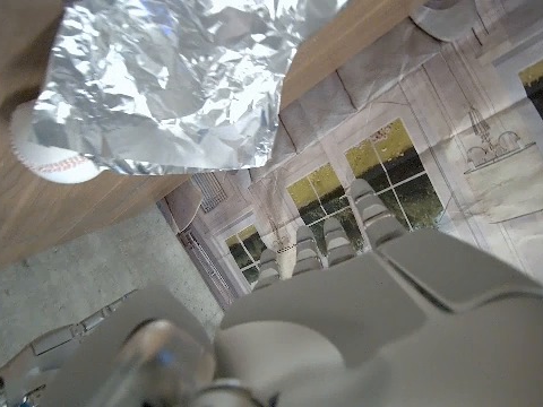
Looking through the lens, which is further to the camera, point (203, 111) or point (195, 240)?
point (195, 240)

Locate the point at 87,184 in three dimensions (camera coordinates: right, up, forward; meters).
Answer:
(-0.344, 0.031, 0.467)

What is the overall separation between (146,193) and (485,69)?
88.6 cm

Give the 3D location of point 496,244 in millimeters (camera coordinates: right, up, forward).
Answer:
(463, -79, 524)

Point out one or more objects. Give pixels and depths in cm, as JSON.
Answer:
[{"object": "foil", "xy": [172, 78], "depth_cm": 20.8}]

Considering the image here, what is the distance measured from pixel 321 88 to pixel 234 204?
0.446 meters

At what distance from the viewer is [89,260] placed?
853mm

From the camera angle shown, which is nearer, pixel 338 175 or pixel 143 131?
pixel 143 131

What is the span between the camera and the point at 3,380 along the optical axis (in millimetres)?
330

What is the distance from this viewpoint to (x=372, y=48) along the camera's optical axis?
589 mm

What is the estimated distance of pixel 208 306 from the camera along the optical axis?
1.159m

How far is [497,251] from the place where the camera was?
0.526m

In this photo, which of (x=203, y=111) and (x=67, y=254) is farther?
(x=67, y=254)

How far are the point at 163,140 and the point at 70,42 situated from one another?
8.6cm

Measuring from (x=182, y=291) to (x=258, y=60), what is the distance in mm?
1062

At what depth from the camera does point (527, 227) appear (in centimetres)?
50.0

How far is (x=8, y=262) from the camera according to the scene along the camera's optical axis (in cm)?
66.8

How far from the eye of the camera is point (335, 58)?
54.8cm
